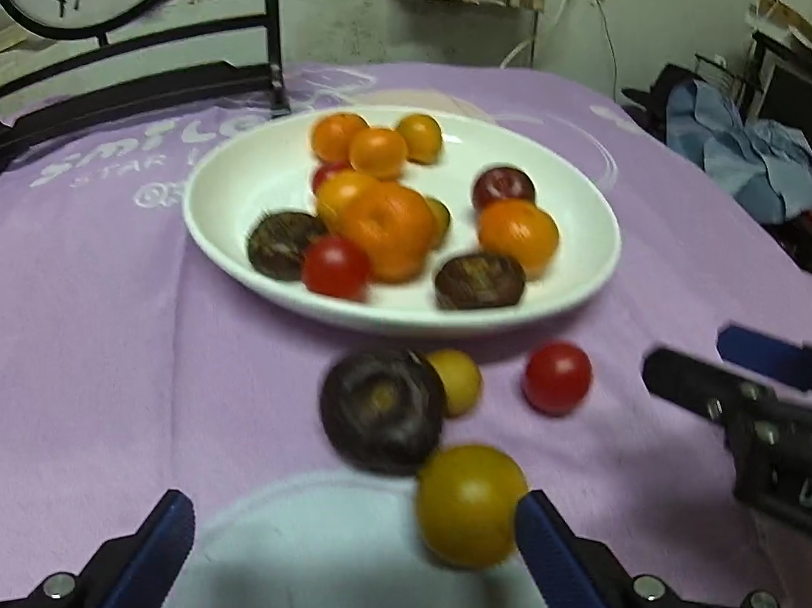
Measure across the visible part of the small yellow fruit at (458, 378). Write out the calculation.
True size: about 2.5 cm
Edges: (447, 349), (470, 410)
Size in pixels = sqrt((470 - 447)^2 + (410 - 349)^2) = 65 px
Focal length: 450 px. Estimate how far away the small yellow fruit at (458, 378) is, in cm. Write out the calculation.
Depth = focal length * true size / size in pixels = 450 * 2.5 / 65 = 17.3 cm
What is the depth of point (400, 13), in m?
0.800
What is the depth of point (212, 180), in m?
0.252
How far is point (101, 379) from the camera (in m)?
0.184
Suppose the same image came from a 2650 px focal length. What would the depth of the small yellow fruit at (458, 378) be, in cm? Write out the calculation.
Depth = focal length * true size / size in pixels = 2650 * 2.5 / 65 = 101.9 cm
